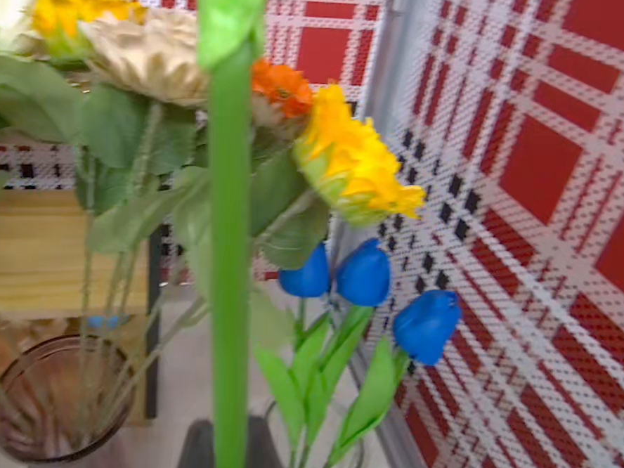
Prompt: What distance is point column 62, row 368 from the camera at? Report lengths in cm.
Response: 33.8 centimetres

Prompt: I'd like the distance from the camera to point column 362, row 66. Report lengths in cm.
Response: 64.0 centimetres

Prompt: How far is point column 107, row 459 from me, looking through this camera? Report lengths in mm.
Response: 339 millimetres

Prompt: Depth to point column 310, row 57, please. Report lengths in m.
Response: 0.610 metres

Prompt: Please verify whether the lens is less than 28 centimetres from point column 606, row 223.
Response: no

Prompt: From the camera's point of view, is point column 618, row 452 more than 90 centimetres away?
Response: no

